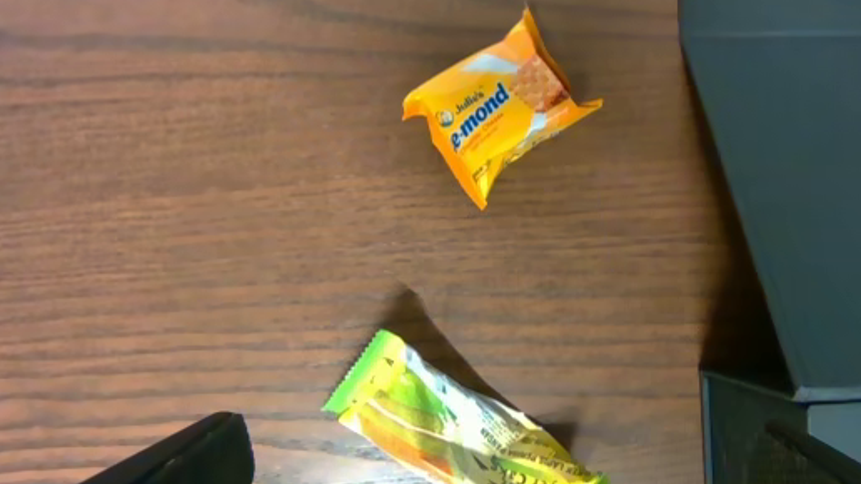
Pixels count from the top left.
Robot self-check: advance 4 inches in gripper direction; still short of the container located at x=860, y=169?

yes

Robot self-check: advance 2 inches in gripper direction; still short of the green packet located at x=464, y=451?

yes

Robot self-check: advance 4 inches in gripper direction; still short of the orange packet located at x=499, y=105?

yes

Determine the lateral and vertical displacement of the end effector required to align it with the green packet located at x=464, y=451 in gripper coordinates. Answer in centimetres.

1.3 centimetres left, 10.7 centimetres down

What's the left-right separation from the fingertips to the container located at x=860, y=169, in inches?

6.1 inches right

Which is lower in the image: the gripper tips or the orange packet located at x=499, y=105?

the gripper tips

